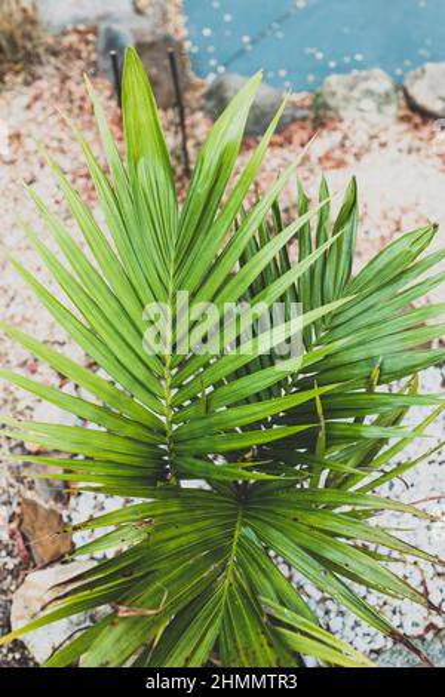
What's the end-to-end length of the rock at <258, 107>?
32 cm

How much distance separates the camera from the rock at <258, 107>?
361 cm

